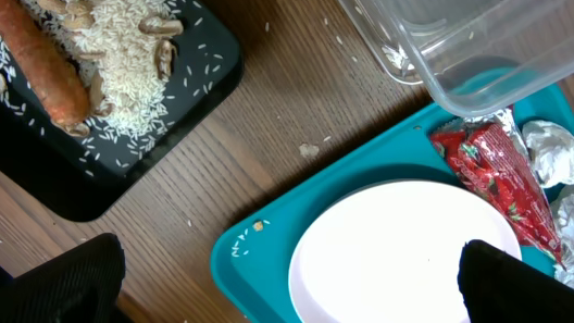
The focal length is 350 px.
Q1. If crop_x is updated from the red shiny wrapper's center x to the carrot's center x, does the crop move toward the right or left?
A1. left

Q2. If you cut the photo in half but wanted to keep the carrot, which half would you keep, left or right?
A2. left

